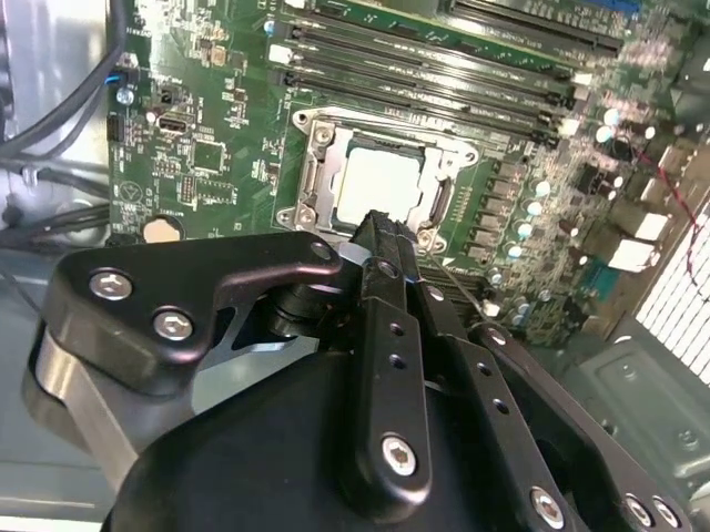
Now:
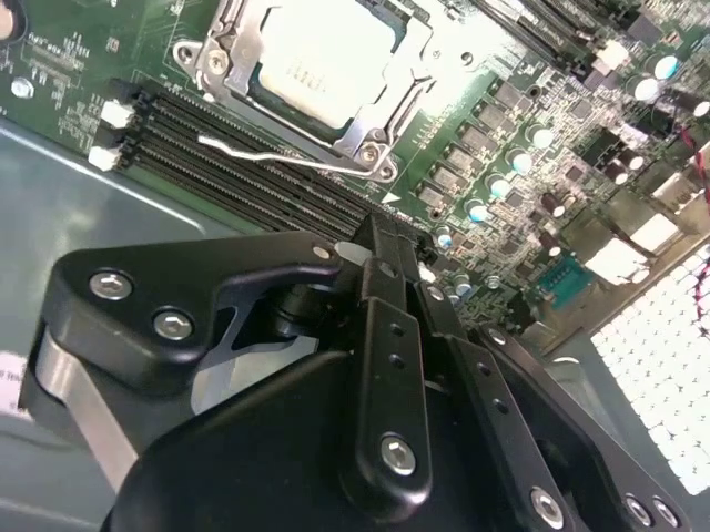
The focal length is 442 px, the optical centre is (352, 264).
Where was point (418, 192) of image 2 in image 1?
[466, 251]
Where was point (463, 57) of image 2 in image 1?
[467, 156]
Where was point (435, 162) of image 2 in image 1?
[471, 227]
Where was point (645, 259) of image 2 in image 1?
[653, 247]
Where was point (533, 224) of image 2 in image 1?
[559, 245]
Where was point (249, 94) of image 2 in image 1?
[332, 228]
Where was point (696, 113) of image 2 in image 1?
[647, 136]
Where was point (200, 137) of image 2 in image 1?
hidden
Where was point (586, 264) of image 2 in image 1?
[609, 263]
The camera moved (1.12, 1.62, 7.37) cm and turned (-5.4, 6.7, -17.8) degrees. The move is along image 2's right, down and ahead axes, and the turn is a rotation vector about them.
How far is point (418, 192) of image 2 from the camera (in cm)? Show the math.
Same point in image 1: (466, 251)
Lens distortion: small
Without the rotation = (466, 251) rotated by (5.4, -6.7, 17.8) degrees = (418, 238)
Parallax in y = 238 - 192 = 46 px
Pixels from centre = 238 - 264 = -26 px
Depth = (focal length × move down - pixels from centre × move ahead) / parallax = (442 × 1.62 - (-26) × 7.37) / 46 = (716.04 - (-191.62)) / 46 = 907.66 / 46 = 19.7 cm
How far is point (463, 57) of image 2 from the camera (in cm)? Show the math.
Same point in image 1: (467, 156)
Lens distortion: small
Without the rotation = (467, 156) rotated by (5.4, -6.7, 17.8) degrees = (450, 148)
Parallax in y = 148 - 57 = 91 px
Pixels from centre = 148 - 264 = -116 px
Depth = (focal length × move down - pixels from centre × move ahead) / parallax = (442 × 1.62 - (-116) × 7.37) / 91 = (716.04 - (-854.92)) / 91 = 1570.96 / 91 = 17.3 cm
